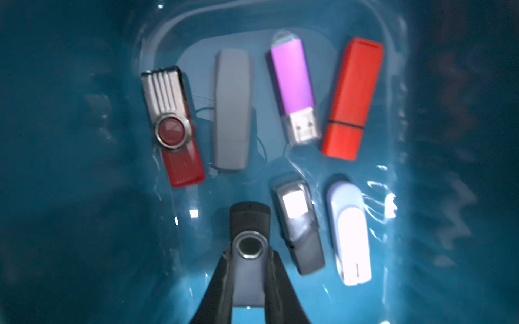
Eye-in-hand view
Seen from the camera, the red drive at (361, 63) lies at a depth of 0.086 m.
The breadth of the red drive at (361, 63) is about 0.017 m.
